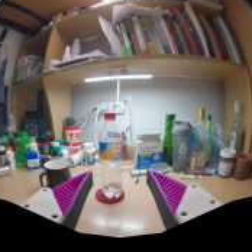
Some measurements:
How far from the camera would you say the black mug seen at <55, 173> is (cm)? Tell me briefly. I'd estimate 31.9 centimeters.
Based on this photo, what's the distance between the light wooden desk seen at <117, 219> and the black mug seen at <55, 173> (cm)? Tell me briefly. My estimate is 22.3 centimeters.
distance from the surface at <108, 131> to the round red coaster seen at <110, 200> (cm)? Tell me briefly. Approximately 20.4 centimeters.
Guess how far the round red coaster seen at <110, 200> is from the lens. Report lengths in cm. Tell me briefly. I'd estimate 31.9 centimeters.
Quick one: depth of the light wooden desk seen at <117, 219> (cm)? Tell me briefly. It's 24.7 centimeters away.
